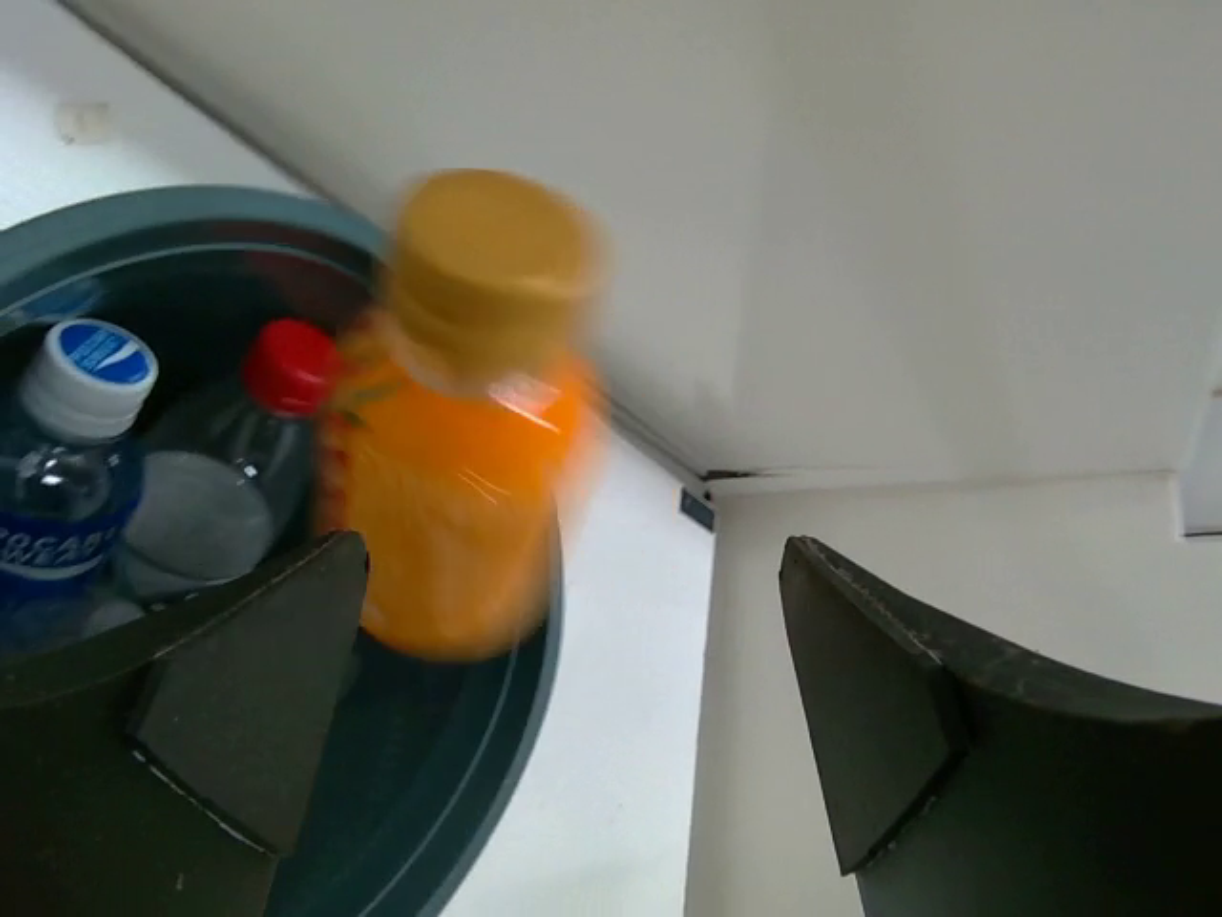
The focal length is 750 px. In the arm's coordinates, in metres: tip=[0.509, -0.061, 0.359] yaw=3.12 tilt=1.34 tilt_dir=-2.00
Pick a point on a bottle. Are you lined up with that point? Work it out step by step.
Bottle: pixel (231, 449)
Where the gripper would land if it went straight down: (93, 578)
Gap right in the image: about 0.024 m
Gap up in the image: about 0.045 m
Image right, in the arm's axes = (cos(yaw), sin(yaw)) = (cos(3.12), sin(3.12)) = (-1.000, 0.022)
Image up, in the arm's axes = (-sin(yaw), cos(yaw)) = (-0.022, -1.000)
Move = gap right * image right + gap up * image up = 0.024 * (-1.000, 0.022) + 0.045 * (-0.022, -1.000) = (-0.025, -0.044) m
New position = tip + move = (0.509, -0.061) + (-0.025, -0.044) = (0.484, -0.105) m
Distance to move = sqrt((-0.025)^2 + (-0.044)^2) = 0.051 m
Lined up (within 0.02 m)? 0.051 >= 0.02, so no
